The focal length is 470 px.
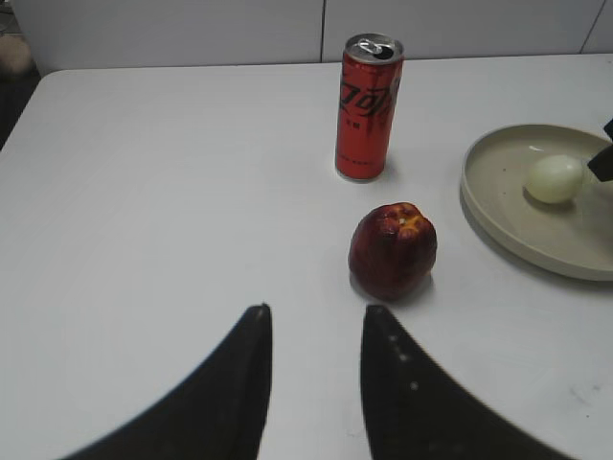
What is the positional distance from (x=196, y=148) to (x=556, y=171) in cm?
36.4

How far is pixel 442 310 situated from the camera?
375 mm

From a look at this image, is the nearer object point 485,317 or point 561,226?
point 485,317

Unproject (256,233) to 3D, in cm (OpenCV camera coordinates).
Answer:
(-4.7, 1.8, 43.6)

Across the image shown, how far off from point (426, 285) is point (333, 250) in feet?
0.28

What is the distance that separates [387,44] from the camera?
412mm

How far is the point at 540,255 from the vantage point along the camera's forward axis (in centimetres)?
38.0

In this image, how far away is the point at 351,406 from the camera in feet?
1.07

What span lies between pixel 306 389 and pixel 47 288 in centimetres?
23.5

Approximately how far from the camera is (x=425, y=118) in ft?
1.86

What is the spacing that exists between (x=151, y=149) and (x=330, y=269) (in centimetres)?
26.0

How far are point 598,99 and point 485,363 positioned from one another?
42.5cm

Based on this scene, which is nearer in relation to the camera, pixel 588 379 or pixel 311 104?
pixel 588 379

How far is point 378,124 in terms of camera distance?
1.437 ft

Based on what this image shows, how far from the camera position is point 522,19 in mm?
639

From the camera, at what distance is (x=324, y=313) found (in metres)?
0.37

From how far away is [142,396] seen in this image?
1.104ft

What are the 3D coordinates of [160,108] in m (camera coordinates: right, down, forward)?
(-0.180, -0.130, 0.584)

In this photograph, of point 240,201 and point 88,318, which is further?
point 240,201

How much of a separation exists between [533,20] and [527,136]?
0.23m

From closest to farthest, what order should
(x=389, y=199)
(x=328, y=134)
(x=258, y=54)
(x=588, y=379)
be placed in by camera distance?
(x=588, y=379), (x=389, y=199), (x=328, y=134), (x=258, y=54)

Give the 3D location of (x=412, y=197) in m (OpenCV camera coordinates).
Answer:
(0.105, -0.016, 0.468)

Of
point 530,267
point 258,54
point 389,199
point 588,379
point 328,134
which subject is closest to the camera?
point 588,379
